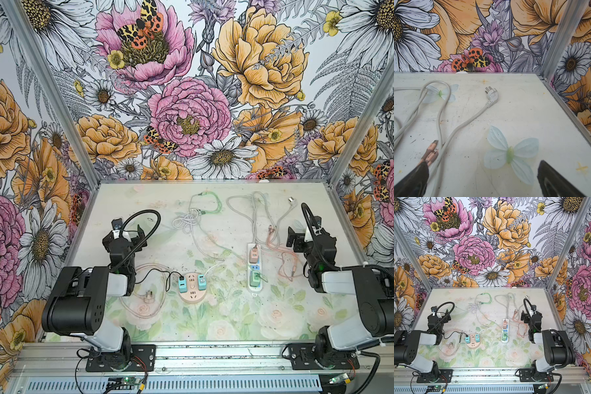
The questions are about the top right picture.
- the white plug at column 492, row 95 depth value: 29 cm
